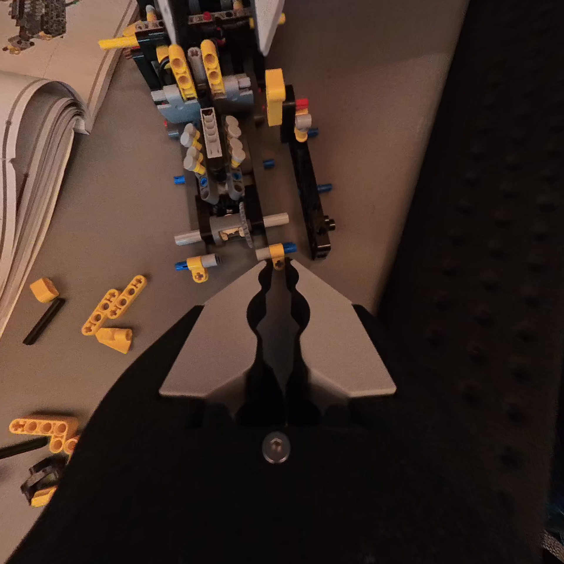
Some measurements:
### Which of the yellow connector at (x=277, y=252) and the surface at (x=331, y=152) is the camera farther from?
the surface at (x=331, y=152)

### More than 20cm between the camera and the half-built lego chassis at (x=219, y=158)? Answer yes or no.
no

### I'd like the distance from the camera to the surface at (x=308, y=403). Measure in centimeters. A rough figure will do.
14cm

